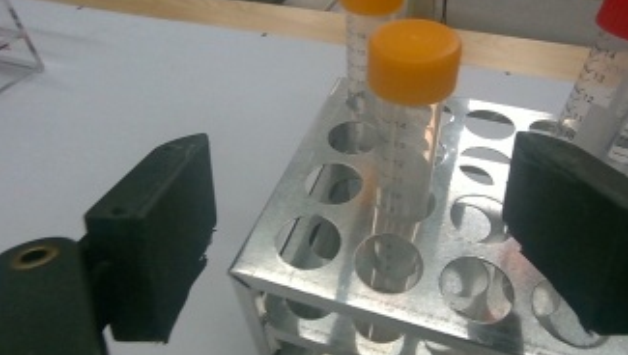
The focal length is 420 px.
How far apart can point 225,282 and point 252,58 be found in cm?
19.9

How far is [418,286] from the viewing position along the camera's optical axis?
10.9 centimetres

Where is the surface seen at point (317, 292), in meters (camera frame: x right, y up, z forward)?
(0.001, -0.030, 0.110)

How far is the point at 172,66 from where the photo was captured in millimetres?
330

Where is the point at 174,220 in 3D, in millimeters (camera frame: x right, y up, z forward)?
(-26, -8, 80)

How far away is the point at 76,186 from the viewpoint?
0.795 feet

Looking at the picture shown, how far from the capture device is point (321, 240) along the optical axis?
13.0 cm

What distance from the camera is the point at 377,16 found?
0.420 ft

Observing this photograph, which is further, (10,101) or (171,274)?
(10,101)

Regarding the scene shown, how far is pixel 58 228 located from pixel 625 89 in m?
0.247

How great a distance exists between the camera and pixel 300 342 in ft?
0.438

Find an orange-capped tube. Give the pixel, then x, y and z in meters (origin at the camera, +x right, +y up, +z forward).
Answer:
[410, 136], at (0.024, 0.010, 0.103)

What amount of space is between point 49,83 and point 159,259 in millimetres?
310

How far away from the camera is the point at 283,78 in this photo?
0.313m

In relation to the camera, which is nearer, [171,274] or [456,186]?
[171,274]

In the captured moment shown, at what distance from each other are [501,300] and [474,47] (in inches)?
12.71

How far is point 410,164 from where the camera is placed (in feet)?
0.361

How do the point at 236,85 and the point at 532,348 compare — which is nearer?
the point at 532,348
